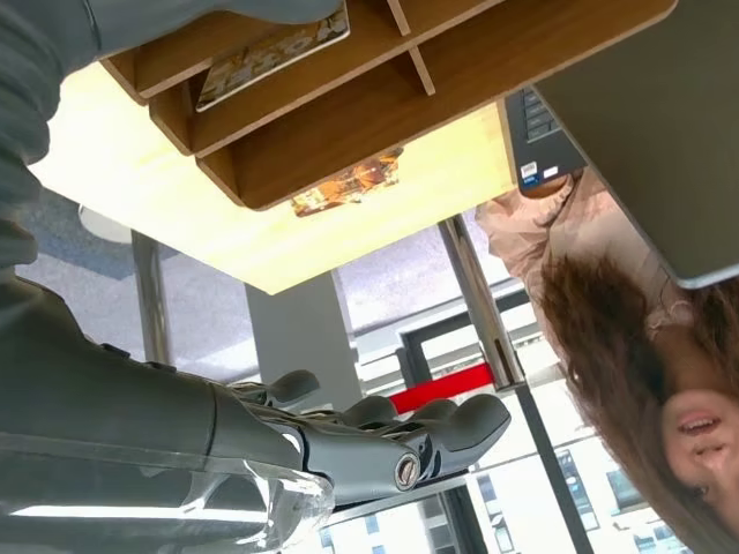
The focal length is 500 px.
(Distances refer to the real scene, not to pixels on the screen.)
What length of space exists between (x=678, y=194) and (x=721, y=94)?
5.7cm

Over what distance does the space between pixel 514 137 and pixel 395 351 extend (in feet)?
9.23

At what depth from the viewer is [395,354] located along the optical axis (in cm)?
320.8

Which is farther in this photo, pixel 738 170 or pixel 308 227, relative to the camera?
pixel 308 227

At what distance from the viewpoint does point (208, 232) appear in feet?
1.56

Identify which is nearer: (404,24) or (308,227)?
(404,24)

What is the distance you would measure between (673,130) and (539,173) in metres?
0.32

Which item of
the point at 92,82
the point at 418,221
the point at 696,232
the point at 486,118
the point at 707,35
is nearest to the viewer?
the point at 696,232

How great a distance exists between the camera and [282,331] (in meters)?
0.99

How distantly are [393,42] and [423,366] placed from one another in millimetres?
3061

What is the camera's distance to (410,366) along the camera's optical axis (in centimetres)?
316.3

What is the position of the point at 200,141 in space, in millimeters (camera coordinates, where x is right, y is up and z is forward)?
(-70, 56, 207)

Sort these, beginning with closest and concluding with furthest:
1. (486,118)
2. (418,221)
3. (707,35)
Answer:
(707,35), (486,118), (418,221)

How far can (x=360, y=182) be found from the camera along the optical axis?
472 millimetres

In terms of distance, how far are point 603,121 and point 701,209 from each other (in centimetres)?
6.9

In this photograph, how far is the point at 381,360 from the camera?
3.20 m

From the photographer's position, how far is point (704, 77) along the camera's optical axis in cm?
21.7

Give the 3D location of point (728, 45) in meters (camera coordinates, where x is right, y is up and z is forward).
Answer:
(0.159, 0.103, 0.220)

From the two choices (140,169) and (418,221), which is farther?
(418,221)

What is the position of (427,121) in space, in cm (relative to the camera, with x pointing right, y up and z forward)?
(2.5, 6.8, 21.7)

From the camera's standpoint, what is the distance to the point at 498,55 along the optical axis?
21.1cm

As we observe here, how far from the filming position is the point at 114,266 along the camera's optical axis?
1.75 m

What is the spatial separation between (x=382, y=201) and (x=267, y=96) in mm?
317
